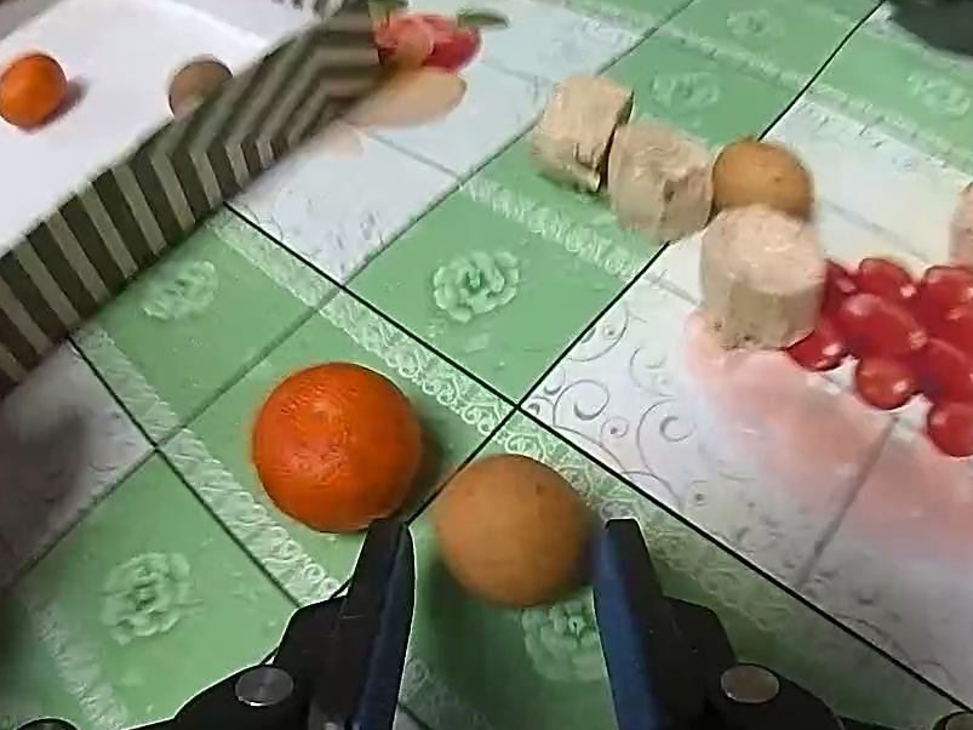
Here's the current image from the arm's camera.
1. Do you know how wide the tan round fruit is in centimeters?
Roughly 2.9 cm.
